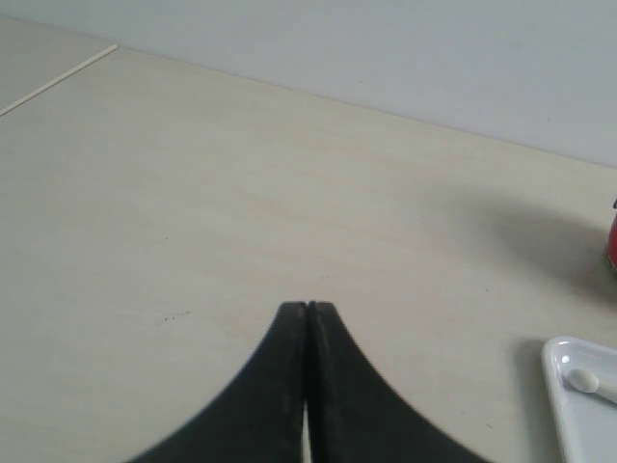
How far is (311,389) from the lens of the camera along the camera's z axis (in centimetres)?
9.6

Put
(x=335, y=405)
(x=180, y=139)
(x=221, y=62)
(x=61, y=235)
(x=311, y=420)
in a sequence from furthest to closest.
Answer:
(x=221, y=62) > (x=180, y=139) > (x=61, y=235) > (x=311, y=420) > (x=335, y=405)

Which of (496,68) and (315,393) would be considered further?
(496,68)

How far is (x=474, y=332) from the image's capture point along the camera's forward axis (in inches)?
14.12

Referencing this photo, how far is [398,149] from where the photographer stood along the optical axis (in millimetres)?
574

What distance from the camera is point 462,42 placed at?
58.5 centimetres

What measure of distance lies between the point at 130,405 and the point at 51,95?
39.4cm

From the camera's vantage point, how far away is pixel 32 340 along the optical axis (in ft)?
0.948

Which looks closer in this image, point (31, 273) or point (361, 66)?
point (31, 273)

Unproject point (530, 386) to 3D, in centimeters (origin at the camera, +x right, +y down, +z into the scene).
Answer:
(15.3, 12.0, 32.7)

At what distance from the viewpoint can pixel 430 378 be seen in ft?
1.042

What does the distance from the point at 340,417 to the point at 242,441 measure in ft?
0.050

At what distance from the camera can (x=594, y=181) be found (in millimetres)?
597

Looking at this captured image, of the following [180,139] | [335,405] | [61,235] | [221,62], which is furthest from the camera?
[221,62]

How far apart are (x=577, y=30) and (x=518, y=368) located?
16.39 inches

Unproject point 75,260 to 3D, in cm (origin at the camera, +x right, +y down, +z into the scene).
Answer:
(-16.6, 3.7, 34.4)

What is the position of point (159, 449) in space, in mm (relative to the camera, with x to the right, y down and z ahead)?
(-18, 30, 60)

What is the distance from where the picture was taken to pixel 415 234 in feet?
1.455

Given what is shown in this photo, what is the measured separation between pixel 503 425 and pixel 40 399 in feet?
0.894

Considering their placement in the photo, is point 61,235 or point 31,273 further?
point 61,235

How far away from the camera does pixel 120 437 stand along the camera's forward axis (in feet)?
0.831

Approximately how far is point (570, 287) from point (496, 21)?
1.058ft

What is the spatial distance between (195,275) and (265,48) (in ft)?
1.276
